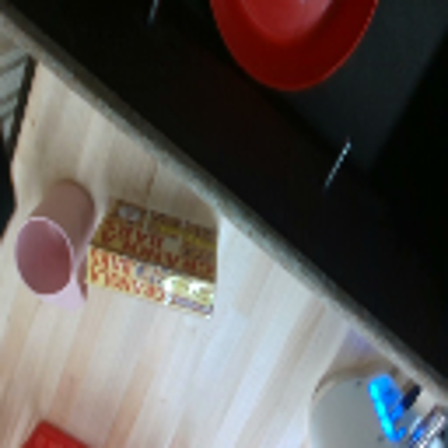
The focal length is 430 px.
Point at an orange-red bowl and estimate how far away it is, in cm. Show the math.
Location: (295, 33)
Edges: (225, 45), (355, 45)
Span in pixels = 355 - 225 = 130 px
Physical span ≈ 9.1 cm
Distance = focal length × physical span / span in pixels = 430 × 9.1 / 130 = 30.1 cm
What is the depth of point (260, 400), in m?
0.636
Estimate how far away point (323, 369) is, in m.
0.611
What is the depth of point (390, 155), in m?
0.355
